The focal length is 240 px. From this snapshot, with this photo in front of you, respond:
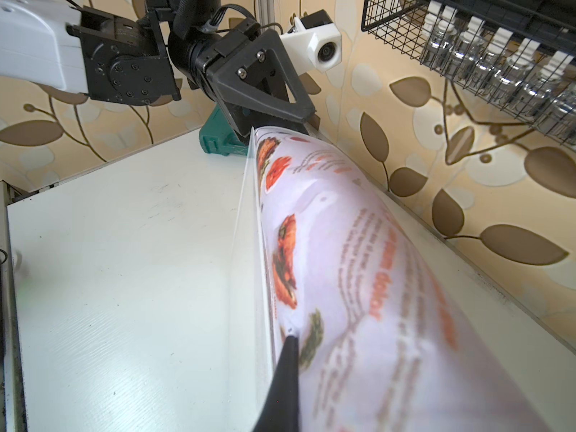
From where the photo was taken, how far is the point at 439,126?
16.48 inches

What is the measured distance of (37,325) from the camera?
42.1 centimetres

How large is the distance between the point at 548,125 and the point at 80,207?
770 millimetres

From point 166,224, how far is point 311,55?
0.446 meters

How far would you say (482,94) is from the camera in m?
0.214

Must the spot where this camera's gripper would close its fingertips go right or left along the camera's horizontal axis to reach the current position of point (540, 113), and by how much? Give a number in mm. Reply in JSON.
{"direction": "right", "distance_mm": 205}

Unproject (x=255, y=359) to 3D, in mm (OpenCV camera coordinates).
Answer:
(-51, 209, 384)

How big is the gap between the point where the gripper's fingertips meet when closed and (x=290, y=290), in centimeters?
2.3

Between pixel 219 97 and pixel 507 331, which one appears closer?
pixel 219 97

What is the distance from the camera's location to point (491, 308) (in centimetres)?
41.7

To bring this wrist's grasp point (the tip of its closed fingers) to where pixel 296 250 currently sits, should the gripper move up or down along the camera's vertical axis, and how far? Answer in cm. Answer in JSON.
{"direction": "up", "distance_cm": 3.6}

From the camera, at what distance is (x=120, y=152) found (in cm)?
69.7

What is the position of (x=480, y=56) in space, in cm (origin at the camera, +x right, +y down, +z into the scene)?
(16.8, -13.0, 20.3)

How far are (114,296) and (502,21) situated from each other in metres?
0.613

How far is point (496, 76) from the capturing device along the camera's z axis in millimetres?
200

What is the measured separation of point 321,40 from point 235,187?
41.1cm

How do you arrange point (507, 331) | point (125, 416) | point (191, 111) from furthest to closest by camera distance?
point (191, 111) > point (507, 331) > point (125, 416)

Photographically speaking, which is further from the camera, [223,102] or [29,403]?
[29,403]

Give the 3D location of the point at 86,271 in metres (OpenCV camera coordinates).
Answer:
(-0.380, 0.097, 0.472)

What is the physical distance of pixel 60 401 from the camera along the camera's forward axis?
1.197 feet

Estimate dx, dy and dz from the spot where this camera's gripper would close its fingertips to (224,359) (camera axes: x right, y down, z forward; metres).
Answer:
(-0.102, 0.161, 0.291)

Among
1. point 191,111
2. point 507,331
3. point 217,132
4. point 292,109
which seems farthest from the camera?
point 191,111

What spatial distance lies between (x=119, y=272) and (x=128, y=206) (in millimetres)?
154

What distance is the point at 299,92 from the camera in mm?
187

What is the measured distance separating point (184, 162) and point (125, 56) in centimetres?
43.4

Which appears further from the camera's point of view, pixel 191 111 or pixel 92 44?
pixel 191 111

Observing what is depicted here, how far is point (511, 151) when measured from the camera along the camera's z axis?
13.92 inches
